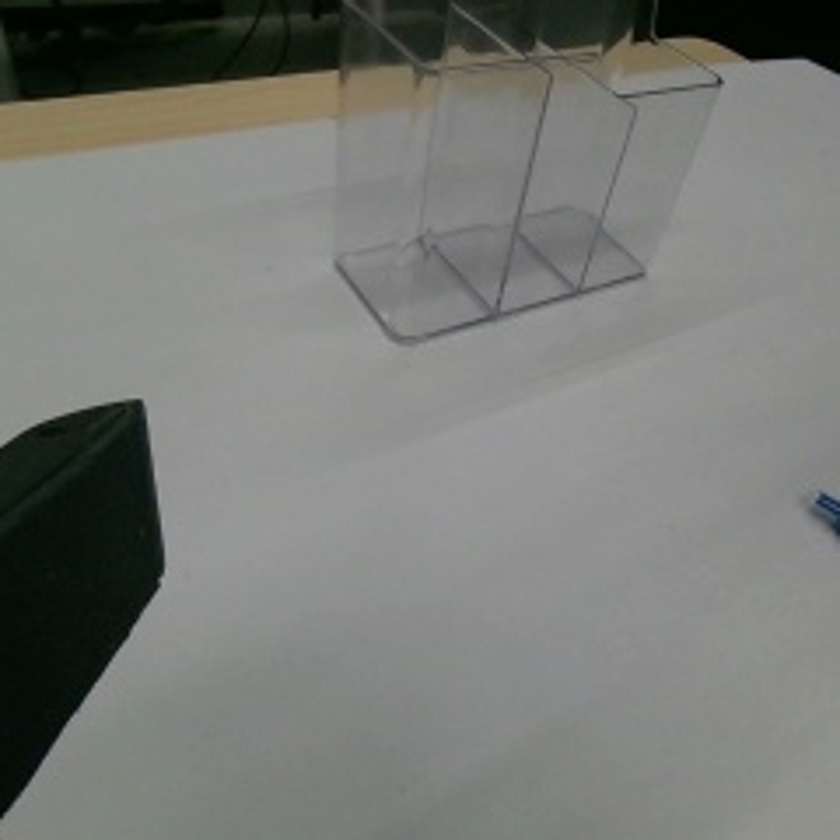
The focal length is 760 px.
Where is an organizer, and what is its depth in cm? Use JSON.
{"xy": [523, 113], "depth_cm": 23.3}
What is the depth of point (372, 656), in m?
0.196
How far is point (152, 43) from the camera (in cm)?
184.0
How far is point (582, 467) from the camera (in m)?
0.251
